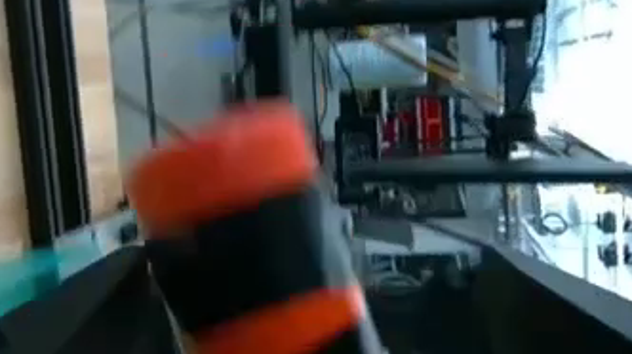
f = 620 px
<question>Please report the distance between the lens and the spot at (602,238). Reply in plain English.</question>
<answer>The camera depth at the spot at (602,238) is 5.03 meters.</answer>
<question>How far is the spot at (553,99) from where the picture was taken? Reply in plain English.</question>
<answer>Relative to the camera, the spot at (553,99) sits at a depth of 5.08 meters.</answer>
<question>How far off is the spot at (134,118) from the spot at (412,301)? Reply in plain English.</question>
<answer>As the crow flies, the spot at (412,301) to the spot at (134,118) is 2.39 meters.</answer>
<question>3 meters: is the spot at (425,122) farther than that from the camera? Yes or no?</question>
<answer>yes</answer>
